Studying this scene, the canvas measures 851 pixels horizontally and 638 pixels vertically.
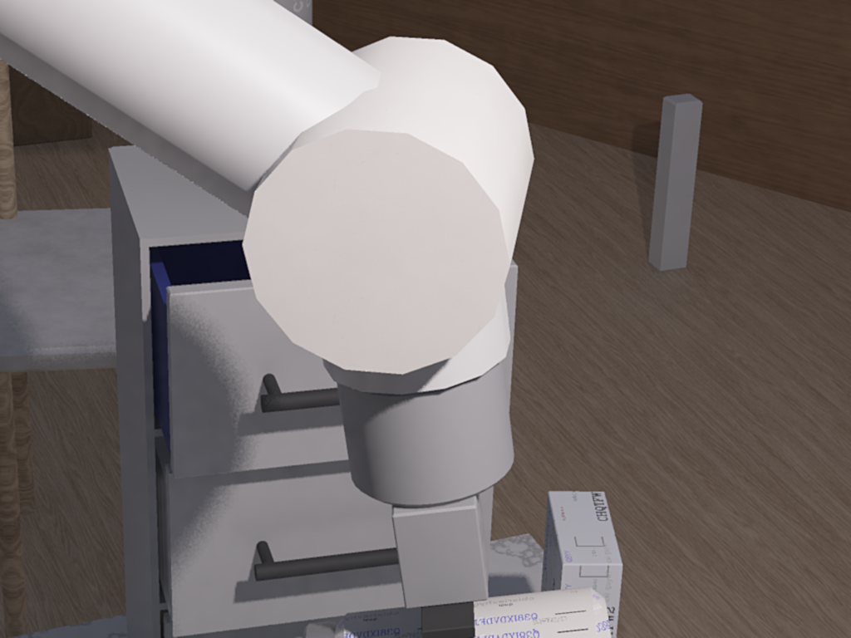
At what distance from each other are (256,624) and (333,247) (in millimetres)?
595

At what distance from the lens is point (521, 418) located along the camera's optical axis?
3.150m

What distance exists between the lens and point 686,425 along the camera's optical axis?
3146 millimetres

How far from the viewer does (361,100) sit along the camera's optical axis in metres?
0.781

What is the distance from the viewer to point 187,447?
121.9cm

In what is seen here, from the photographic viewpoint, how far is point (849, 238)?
3834 mm

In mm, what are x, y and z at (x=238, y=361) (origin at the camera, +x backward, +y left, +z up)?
(-1203, 113, -26)

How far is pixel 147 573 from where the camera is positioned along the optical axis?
134.9 centimetres

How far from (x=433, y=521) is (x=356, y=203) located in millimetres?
154

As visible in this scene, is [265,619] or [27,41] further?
[265,619]

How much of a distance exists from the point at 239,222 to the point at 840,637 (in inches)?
63.59

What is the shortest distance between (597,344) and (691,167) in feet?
1.365

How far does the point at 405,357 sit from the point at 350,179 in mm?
78

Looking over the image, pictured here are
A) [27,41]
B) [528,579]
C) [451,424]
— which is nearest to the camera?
[27,41]

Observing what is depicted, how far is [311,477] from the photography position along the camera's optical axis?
4.198 feet

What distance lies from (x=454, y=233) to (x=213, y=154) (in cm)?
10.1

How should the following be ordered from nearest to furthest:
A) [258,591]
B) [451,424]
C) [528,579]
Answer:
1. [451,424]
2. [258,591]
3. [528,579]

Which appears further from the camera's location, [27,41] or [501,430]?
[501,430]

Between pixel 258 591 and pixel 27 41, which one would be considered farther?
pixel 258 591

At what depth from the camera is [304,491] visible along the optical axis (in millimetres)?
1283

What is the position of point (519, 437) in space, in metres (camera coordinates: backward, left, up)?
(-3.095, -0.147, -0.184)

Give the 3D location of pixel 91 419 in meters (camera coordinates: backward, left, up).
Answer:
(-3.100, 0.521, -0.156)

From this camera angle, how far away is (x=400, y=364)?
79.3cm
